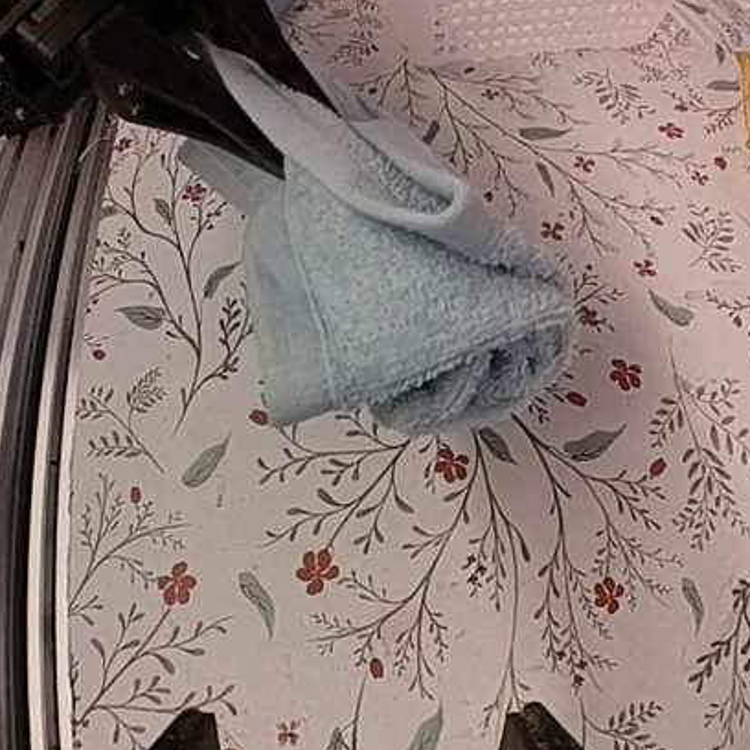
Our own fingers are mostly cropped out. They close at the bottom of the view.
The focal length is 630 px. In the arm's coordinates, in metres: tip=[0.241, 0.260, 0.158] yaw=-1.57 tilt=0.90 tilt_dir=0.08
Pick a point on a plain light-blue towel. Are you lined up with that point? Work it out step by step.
Plain light-blue towel: pixel (405, 306)
Where the gripper would land if it went straight down: (401, 713)
Gap right in the image ≈ 0.012 m
Gap up in the image ≈ 0.093 m
Image right, in the arm's axes = (cos(yaw), sin(yaw)) = (cos(-1.57), sin(-1.57)) = (0.001, -1.000)
Image up, in the arm's axes = (-sin(yaw), cos(yaw)) = (1.000, 0.001)
Move = gap right × image right + gap up × image up = 0.012 × (0.001, -1.000) + 0.093 × (1.000, 0.001) = (0.093, -0.012) m
New position = tip + move = (0.241, 0.260) + (0.093, -0.012) = (0.334, 0.248) m
Length of the move = √(0.093² + (-0.012)²) = 0.094 m
Lined up (within 0.02 m)? 0.094 ≥ 0.02, so no
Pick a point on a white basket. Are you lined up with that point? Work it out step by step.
White basket: pixel (449, 21)
Where the gripper would land if it went straight down: (401, 713)
Gap right in the image ≈ 0.060 m
Gap up in the image ≈ 0.400 m
Image right, in the arm's axes = (cos(yaw), sin(yaw)) = (cos(-1.57), sin(-1.57)) = (0.001, -1.000)
Image up, in the arm's axes = (-sin(yaw), cos(yaw)) = (1.000, 0.001)
Move = gap right × image right + gap up × image up = 0.060 × (0.001, -1.000) + 0.400 × (1.000, 0.001) = (0.400, -0.060) m
New position = tip + move = (0.241, 0.260) + (0.400, -0.060) = (0.641, 0.200) m
Length of the move = √(0.400² + (-0.060)²) = 0.404 m
Lined up (within 0.02 m)? 0.404 ≥ 0.02, so no
